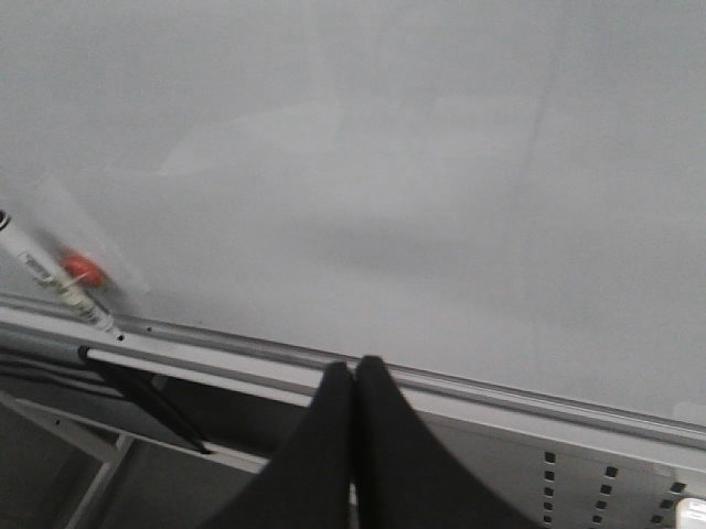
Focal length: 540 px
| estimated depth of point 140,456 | 136 cm |
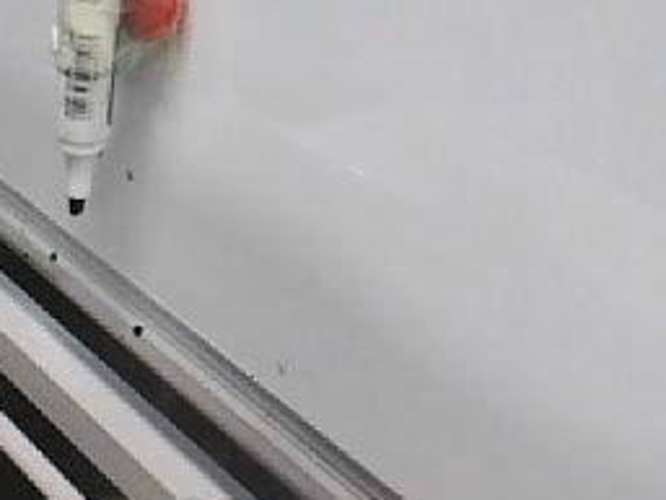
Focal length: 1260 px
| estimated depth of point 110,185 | 36 cm |
